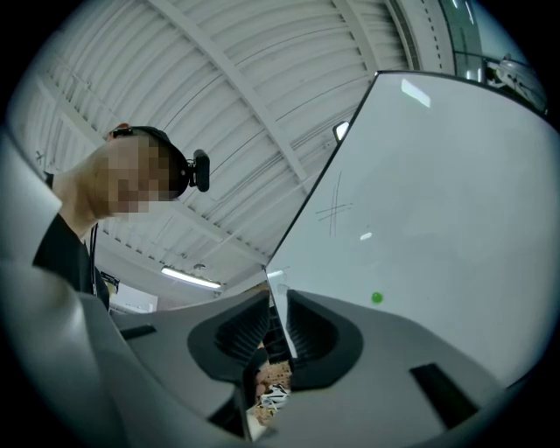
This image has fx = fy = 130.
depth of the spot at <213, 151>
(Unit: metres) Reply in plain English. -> The z-distance from the camera to the spot at <213, 151> is 1.284 metres.
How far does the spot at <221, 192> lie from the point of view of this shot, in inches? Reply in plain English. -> The spot at <221, 192> lies at roughly 64.5 inches from the camera.
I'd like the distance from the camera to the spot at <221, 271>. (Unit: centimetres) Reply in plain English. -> Seen from the camera, the spot at <221, 271> lies at a depth of 283.8 centimetres.
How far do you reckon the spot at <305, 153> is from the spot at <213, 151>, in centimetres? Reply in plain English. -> The straight-line distance between the spot at <305, 153> and the spot at <213, 151> is 112.6 centimetres.
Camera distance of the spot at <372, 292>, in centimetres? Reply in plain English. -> The depth of the spot at <372, 292> is 29.0 centimetres.
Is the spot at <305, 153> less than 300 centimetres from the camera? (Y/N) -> Y
